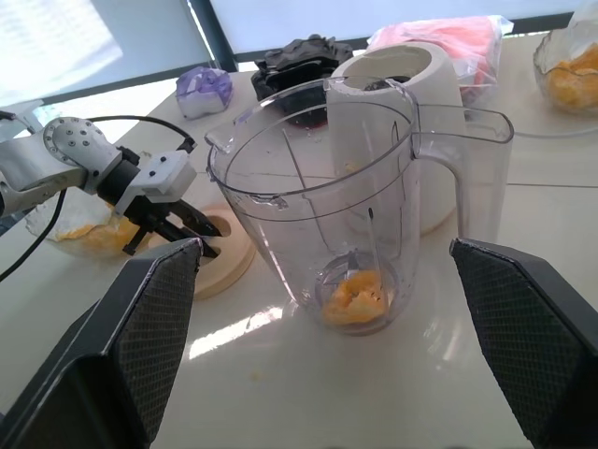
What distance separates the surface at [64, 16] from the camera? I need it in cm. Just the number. 117
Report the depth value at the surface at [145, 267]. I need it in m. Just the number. 0.07
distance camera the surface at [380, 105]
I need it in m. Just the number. 0.25
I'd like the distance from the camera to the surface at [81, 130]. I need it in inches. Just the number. 14
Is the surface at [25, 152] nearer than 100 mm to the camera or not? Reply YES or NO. NO.
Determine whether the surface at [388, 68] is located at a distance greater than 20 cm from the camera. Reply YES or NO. YES.
